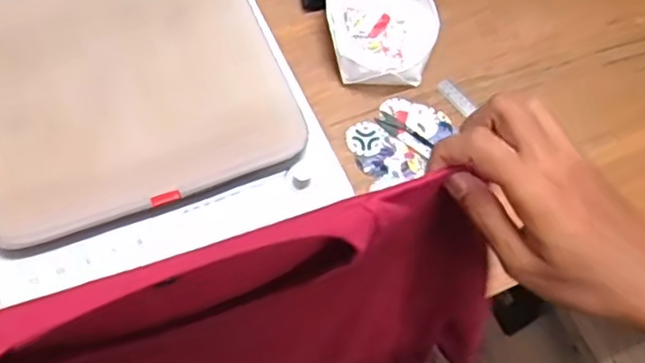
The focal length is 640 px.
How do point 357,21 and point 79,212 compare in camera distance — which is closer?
point 79,212

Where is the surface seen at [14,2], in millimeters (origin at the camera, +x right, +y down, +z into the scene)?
(-364, -210, 743)

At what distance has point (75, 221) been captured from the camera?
73.2 centimetres

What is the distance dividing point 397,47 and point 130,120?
16.44 inches

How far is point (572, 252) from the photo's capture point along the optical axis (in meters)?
0.34

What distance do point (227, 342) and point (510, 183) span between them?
1.514 ft

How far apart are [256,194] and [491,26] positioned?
508 mm

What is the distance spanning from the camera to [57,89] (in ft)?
2.48

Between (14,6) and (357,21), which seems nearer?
(14,6)

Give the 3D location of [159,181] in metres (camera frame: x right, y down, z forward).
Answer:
(-0.200, 0.000, 0.771)

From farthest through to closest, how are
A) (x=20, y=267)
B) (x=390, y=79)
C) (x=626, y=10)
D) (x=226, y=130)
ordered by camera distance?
(x=626, y=10) → (x=390, y=79) → (x=226, y=130) → (x=20, y=267)

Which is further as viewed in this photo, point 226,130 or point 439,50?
point 439,50

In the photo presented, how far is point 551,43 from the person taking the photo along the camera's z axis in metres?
1.02

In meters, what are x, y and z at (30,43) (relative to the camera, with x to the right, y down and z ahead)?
(-0.347, -0.163, 0.748)

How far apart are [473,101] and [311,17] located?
278 mm

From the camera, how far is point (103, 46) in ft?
2.56

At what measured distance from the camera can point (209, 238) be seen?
2.423 ft

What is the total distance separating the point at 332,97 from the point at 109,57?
31.8 cm

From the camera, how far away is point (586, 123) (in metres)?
0.93

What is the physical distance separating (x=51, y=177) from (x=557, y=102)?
0.69m

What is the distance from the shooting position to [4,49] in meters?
0.74

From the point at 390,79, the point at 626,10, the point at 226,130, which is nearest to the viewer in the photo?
the point at 226,130

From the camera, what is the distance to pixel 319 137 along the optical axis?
801 millimetres
